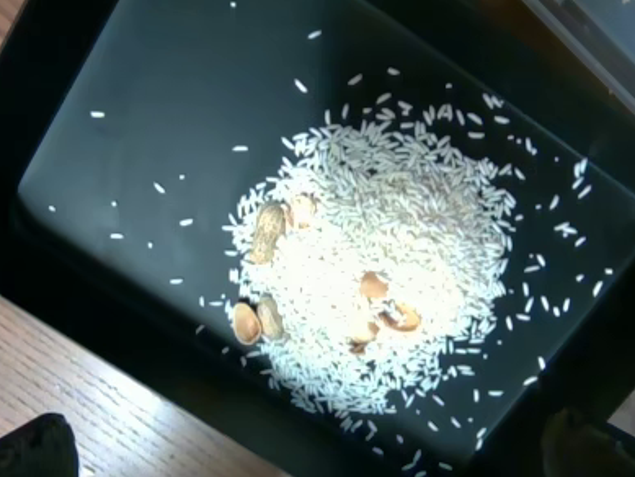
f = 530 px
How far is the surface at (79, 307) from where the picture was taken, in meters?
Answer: approximately 0.225 m
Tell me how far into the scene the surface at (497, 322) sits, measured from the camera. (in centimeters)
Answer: approximately 24.5 cm
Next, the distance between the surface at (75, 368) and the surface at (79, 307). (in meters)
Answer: approximately 0.047 m
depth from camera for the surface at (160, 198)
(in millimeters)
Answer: approximately 236 mm
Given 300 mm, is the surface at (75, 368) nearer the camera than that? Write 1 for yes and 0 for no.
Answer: 1
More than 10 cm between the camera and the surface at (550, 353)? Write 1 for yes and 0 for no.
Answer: 1
